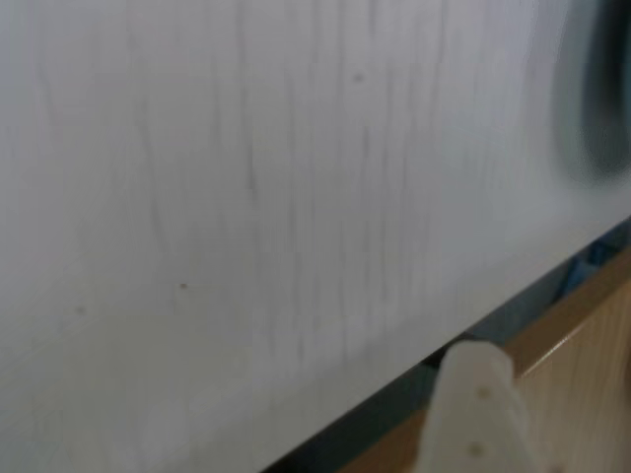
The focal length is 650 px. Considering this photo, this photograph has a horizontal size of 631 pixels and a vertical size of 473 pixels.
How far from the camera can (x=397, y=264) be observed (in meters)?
0.176

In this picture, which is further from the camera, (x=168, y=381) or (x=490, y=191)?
(x=490, y=191)

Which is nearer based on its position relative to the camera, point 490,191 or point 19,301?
point 19,301

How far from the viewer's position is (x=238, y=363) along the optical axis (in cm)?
15.0

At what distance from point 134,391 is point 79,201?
45 mm

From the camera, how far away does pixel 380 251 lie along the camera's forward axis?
0.169 m

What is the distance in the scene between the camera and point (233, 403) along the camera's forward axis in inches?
6.07

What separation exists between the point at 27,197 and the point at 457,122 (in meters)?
0.109

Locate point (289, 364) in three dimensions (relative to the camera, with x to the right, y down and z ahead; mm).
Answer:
(-12, 33, 162)

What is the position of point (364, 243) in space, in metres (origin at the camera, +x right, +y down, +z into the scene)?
(0.007, 0.003, 0.164)

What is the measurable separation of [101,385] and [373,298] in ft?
0.248

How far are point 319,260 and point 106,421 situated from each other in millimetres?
60

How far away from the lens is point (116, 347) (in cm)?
12.6

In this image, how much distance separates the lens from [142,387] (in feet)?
0.439

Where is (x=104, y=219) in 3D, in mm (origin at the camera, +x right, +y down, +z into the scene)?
(-42, -3, 114)

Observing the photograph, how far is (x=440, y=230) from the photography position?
183 millimetres

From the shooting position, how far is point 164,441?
14.4 cm

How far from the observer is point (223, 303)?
0.459 feet

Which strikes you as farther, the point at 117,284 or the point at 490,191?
the point at 490,191

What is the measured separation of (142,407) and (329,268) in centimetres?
5.4

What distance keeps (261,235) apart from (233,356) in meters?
0.030
